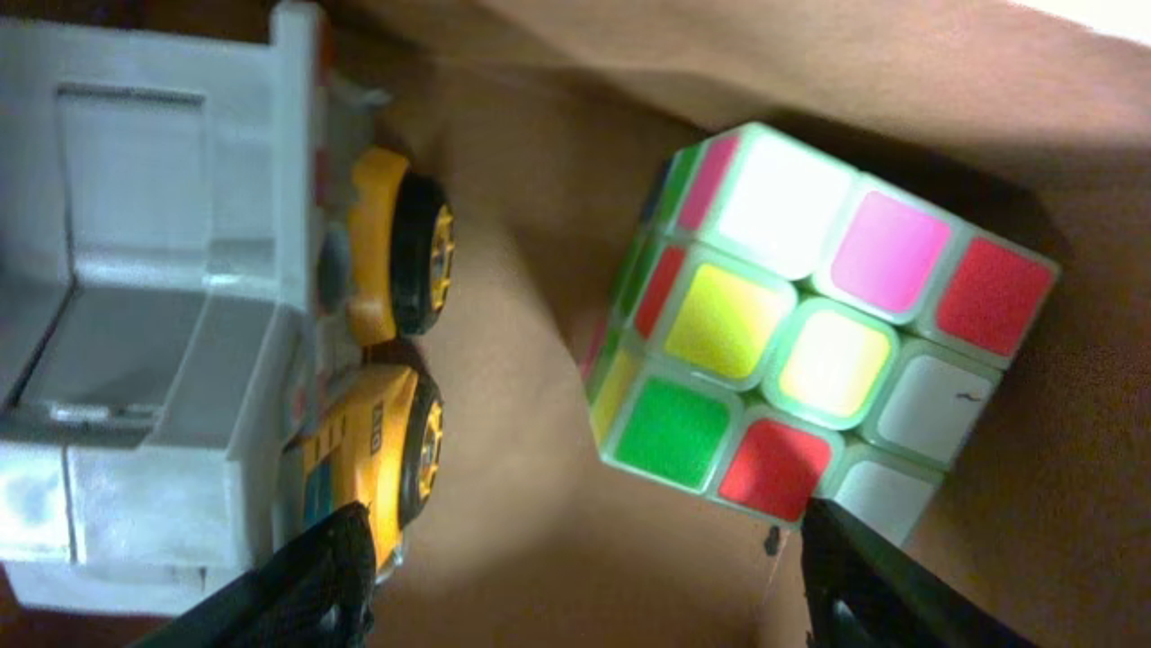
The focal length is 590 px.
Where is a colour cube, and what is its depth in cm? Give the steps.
Location: (824, 308)
Opposite edges: (728, 505), (880, 181)
Span in pixels = √((880 - 728)² + (505 - 181)²) = 358 px
Physical span ≈ 5.7 cm
Depth = focal length × physical span / span in pixels = 590 × 5.7 / 358 = 9.4 cm
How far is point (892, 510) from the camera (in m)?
0.10
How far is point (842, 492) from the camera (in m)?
0.10
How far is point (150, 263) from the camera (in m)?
0.08
